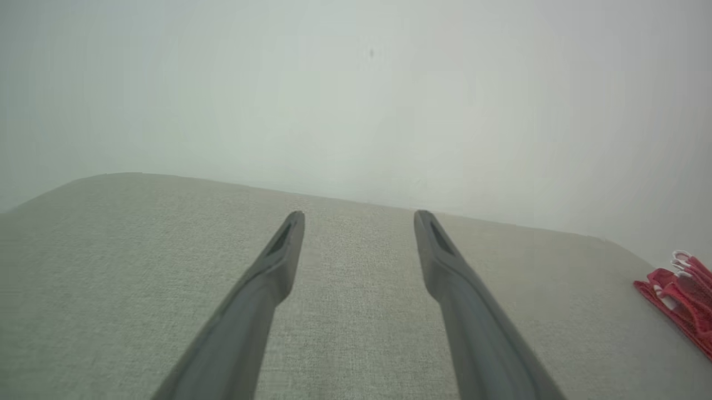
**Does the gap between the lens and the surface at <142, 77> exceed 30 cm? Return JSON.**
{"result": true}

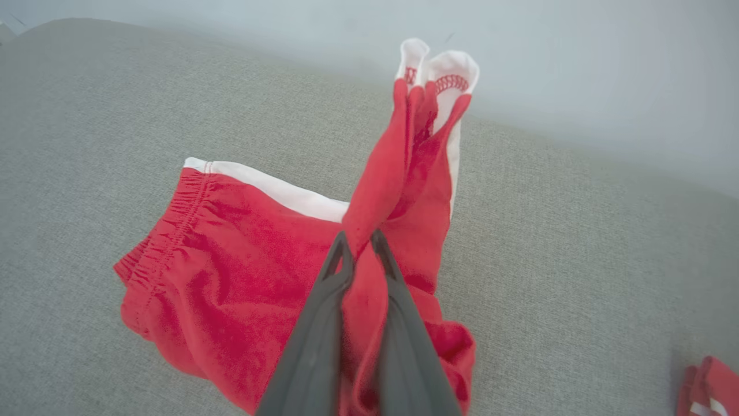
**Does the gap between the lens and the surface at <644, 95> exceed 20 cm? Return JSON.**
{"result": true}

